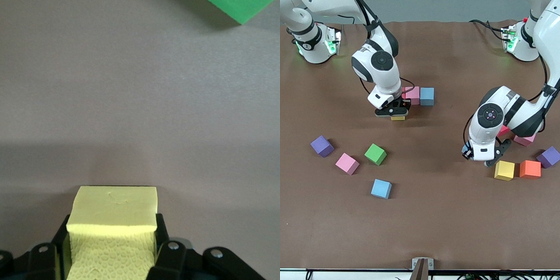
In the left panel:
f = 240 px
Operator: Tell me whether the spot at pixel (143, 63) is closer to the camera than the yellow cube @ (112, 226). Write 1 for yes and 0 for no.
Robot: 0
Operator: I want to know how far the spot at pixel (201, 225) is from the camera. Round it.
Robot: 20 centimetres.
Operator: If you stretched a string from the yellow cube @ (112, 226) straight to the spot at pixel (140, 64), how long would it be? Round it.
Robot: 12 centimetres.
Operator: How far is the spot at pixel (49, 197) from where the picture was taken? Round it.
Robot: 20 centimetres.
Operator: Distance from the spot at pixel (180, 222) to the spot at pixel (62, 179)? Round it.
Robot: 11 centimetres.
